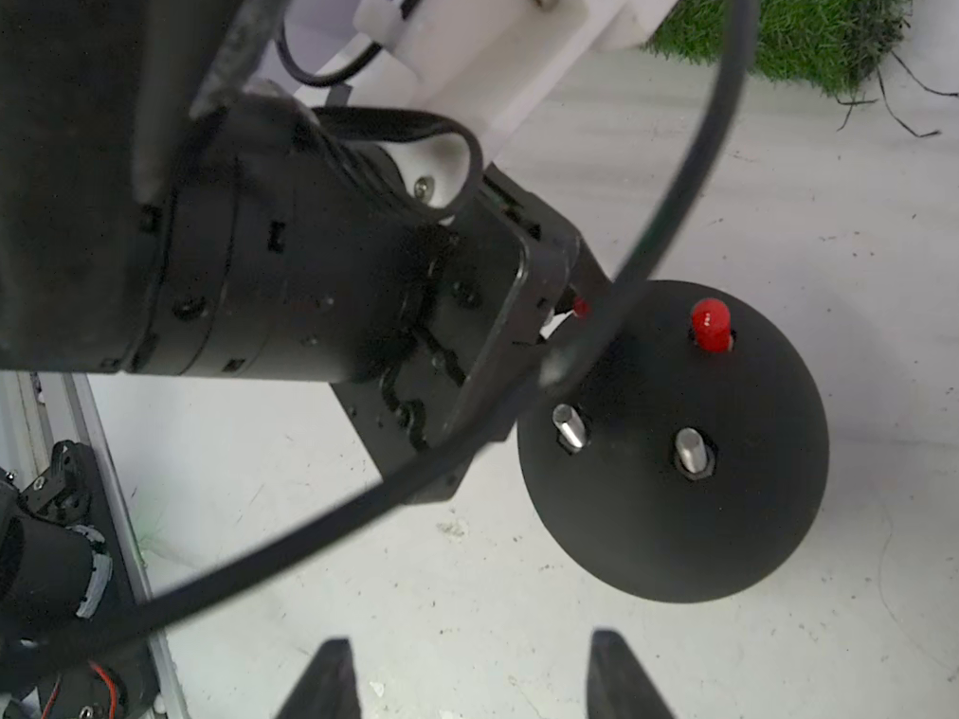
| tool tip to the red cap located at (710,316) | 14.5 cm |
